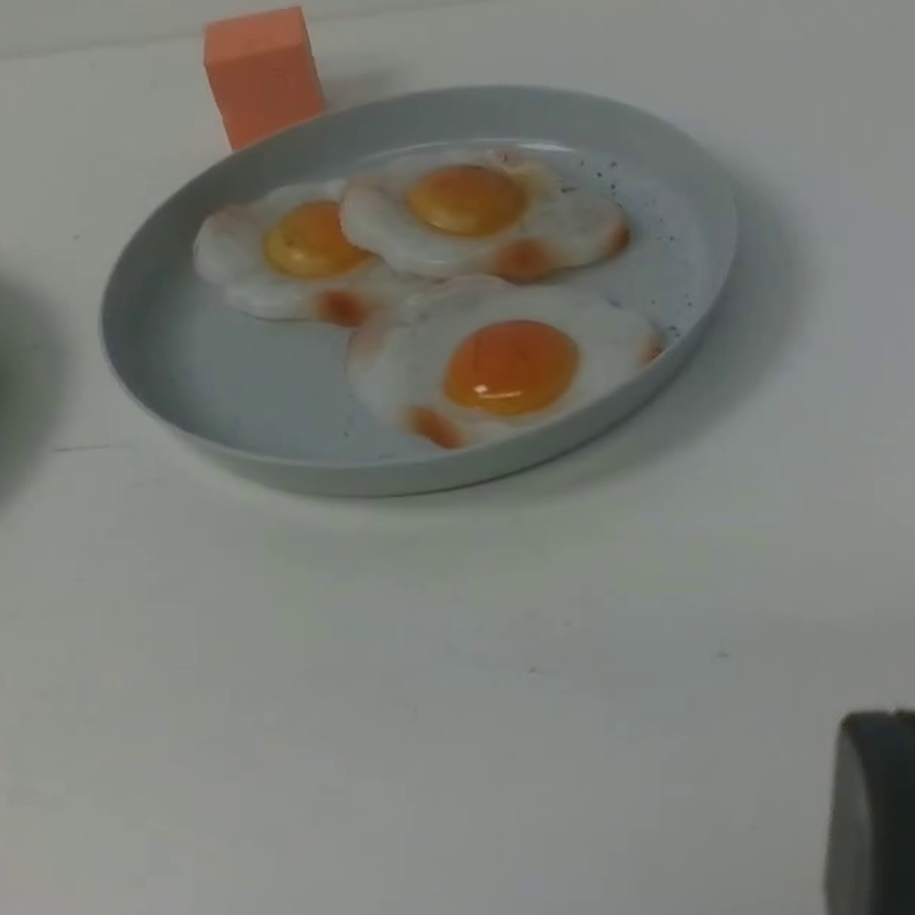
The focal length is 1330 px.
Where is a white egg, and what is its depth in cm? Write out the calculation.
Position in the image: (491, 354)
Edge pixels: (364, 403), (615, 305)
Span in pixels = √((615 - 364)² + (403 - 305)²) = 269 px
Real span ≈ 7.7 cm
Depth = focal length · real span / span in pixels = 1330 · 7.7 / 269 = 38.1 cm
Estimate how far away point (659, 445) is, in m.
0.346
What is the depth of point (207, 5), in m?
0.561
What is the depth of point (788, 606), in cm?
30.1
